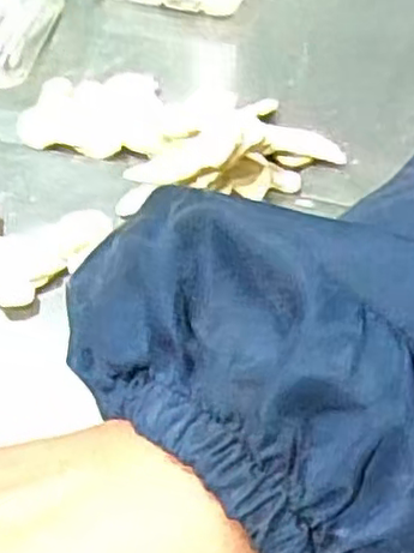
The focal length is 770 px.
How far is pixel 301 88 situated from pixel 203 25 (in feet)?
0.33

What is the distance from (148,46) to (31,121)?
147mm

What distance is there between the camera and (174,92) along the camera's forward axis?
0.56 metres

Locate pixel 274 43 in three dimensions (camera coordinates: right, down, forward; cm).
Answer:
(5.5, -18.6, 64.7)

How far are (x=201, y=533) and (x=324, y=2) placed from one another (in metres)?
0.60

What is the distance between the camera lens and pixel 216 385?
0.20 metres

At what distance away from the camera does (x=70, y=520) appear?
191 mm

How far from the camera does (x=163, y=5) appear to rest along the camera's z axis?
0.66 metres

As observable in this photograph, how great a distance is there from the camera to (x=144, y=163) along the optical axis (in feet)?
1.61

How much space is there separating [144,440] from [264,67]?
18.26 inches

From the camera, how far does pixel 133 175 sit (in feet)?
1.59

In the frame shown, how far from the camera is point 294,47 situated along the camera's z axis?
2.148 feet

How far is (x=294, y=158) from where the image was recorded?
50.5cm

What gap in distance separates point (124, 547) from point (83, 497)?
0.056 ft

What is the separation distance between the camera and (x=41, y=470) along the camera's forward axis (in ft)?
0.65

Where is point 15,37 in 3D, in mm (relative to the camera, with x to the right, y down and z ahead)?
(-135, -167, 570)

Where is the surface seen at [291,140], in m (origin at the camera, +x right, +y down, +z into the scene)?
(0.054, -0.086, 0.510)

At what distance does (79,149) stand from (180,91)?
0.10 m
